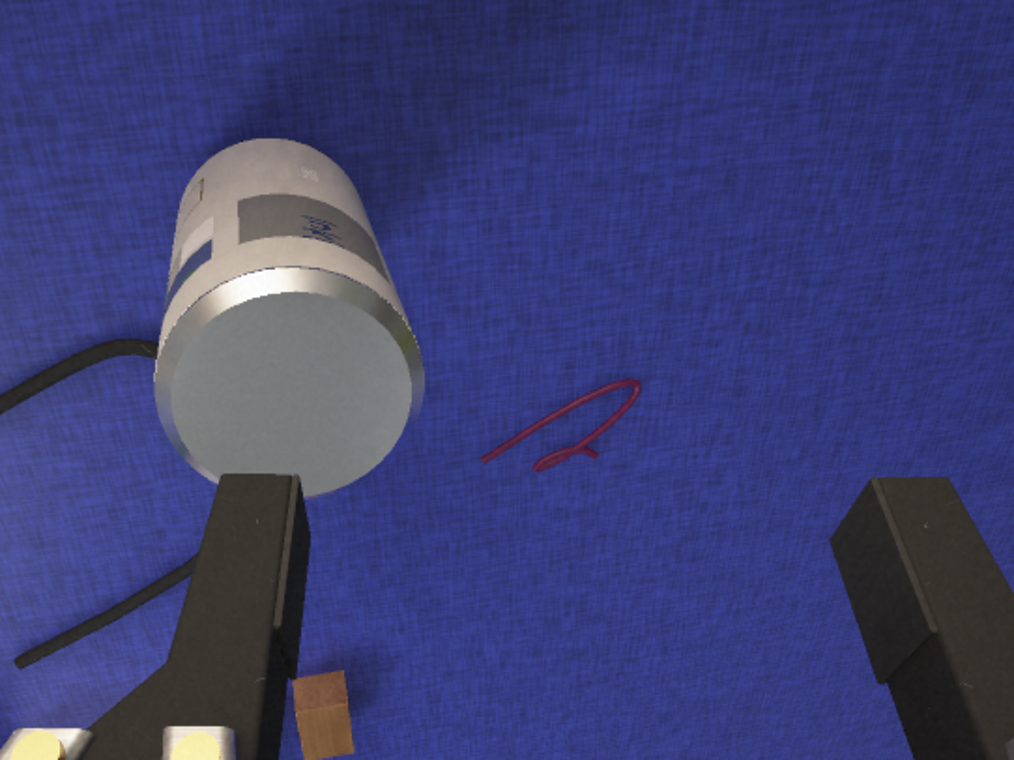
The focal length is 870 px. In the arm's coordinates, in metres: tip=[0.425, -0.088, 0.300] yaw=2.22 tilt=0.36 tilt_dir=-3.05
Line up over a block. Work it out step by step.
Block: pixel (322, 716)
Where the gripper would land: (360, 107)
Gap right in the picture ≈ -0.034 m
Gap up in the picture ≈ -0.279 m
Picture right, in the arm's axes = (cos(yaw), sin(yaw)) = (cos(2.22), sin(2.22)) = (-0.605, 0.797)
Picture up, in the arm's axes = (-sin(yaw), cos(yaw)) = (-0.797, -0.605)
Move = gap right × picture right + gap up × picture up = -0.034 × (-0.605, 0.797) + (-0.279) × (-0.797, -0.605) = (0.243, 0.142) m
Goal = tip + move = (0.425, -0.088) + (0.243, 0.142) = (0.668, 0.054) m
Length of the move = √(0.243² + 0.142²) = 0.281 m
Already lined up (within 0.02 m)? 0.281 ≥ 0.02, so no
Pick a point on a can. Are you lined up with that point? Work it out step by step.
Can: pixel (283, 324)
Where the gripper would land: (360, 107)
Gap right in the picture ≈ -0.035 m
Gap up in the picture ≈ -0.019 m
Picture right, in the arm's axes = (cos(yaw), sin(yaw)) = (cos(2.22), sin(2.22)) = (-0.605, 0.797)
Picture up, in the arm's axes = (-sin(yaw), cos(yaw)) = (-0.797, -0.605)
Move = gap right × picture right + gap up × picture up = -0.035 × (-0.605, 0.797) + (-0.019) × (-0.797, -0.605) = (0.036, -0.016) m
Goal = tip + move = (0.425, -0.088) + (0.036, -0.016) = (0.461, -0.104) m
Length of the move = √(0.036² + (-0.016)²) = 0.039 m
Lined up (within 0.02 m)? 0.039 ≥ 0.02, so no
